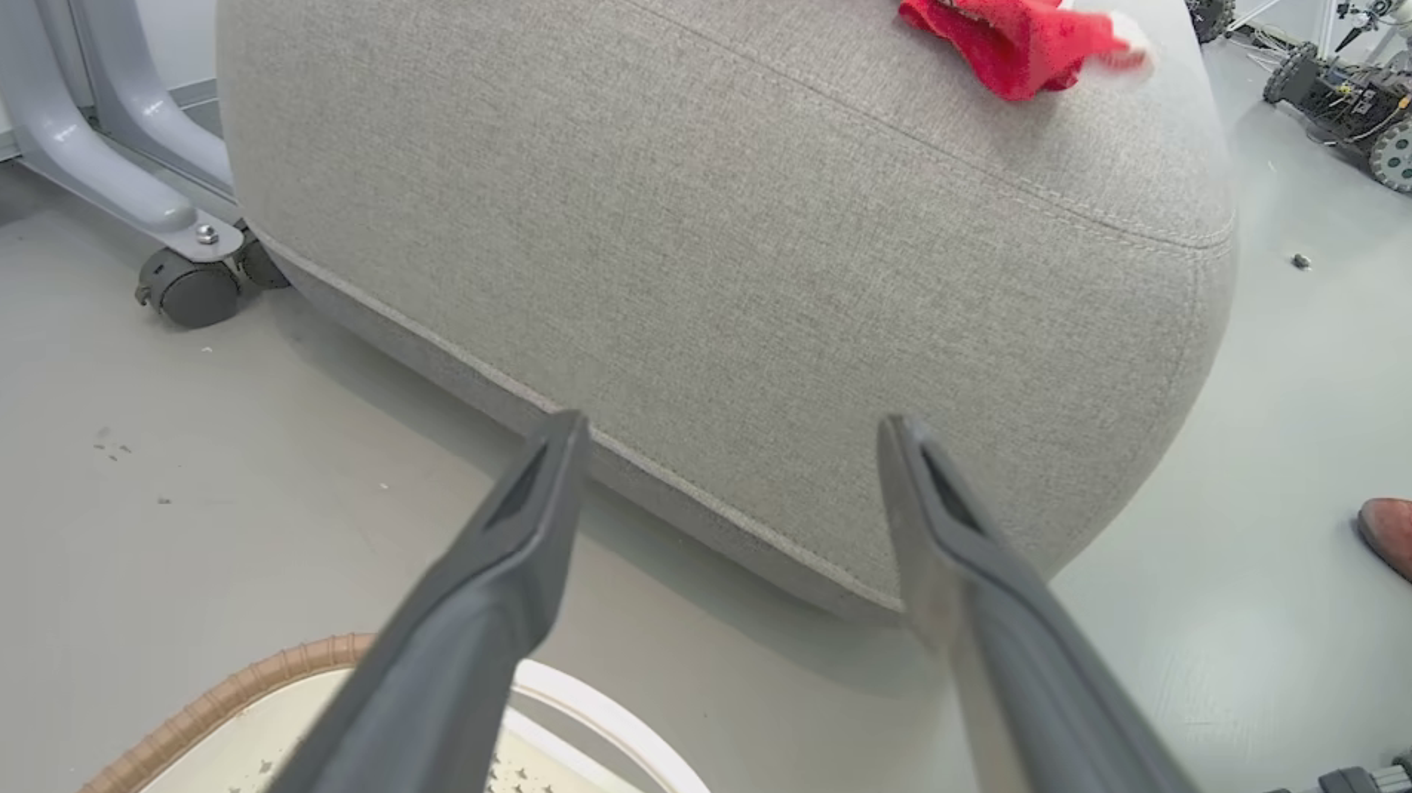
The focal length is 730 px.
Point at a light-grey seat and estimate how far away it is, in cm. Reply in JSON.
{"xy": [660, 193], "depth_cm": 31.5}
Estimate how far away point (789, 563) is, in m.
0.41
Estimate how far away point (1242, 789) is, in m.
0.49
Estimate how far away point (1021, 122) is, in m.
0.29
